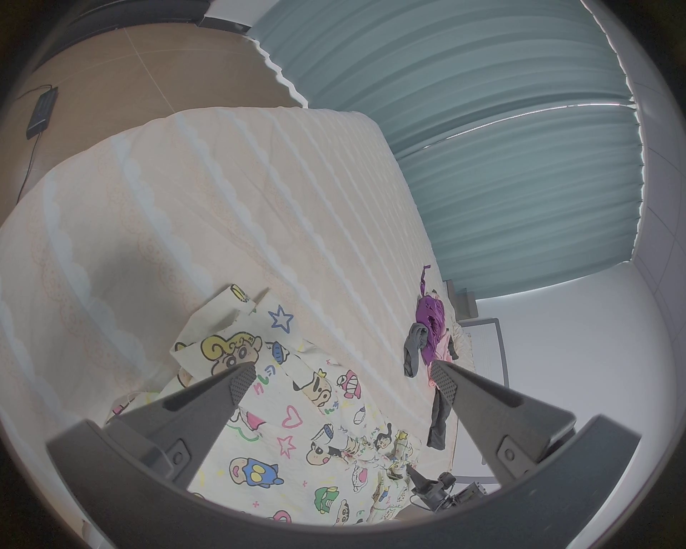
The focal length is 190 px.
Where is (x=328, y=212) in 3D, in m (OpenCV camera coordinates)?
(-0.024, -0.104, 0.298)

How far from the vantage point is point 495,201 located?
1.128 meters

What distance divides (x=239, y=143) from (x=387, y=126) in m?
1.316

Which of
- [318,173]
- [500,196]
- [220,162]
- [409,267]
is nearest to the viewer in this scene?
[220,162]

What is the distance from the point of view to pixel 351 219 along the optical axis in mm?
356

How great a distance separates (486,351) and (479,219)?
119.6 centimetres

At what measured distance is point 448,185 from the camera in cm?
120.4

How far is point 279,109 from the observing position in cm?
25.6

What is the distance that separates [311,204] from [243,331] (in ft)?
0.679

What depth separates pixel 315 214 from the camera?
269 mm

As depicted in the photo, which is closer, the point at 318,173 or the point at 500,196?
the point at 318,173

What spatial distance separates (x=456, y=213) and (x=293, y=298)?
1595mm

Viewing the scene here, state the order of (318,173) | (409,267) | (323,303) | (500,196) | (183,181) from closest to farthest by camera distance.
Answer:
1. (183,181)
2. (323,303)
3. (318,173)
4. (409,267)
5. (500,196)

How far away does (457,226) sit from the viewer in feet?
4.633

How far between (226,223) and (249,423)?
0.178 metres

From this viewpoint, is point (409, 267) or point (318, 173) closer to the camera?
point (318, 173)

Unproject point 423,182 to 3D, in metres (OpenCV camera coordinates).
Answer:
(0.617, -0.706, 1.255)

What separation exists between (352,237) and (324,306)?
0.157 metres

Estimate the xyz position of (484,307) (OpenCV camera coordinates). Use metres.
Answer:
(1.568, 0.357, 1.725)

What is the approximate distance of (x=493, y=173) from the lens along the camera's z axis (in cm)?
99.9

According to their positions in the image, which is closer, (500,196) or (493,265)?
(500,196)

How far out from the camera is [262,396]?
12.4cm

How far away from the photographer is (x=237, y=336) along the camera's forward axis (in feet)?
0.387
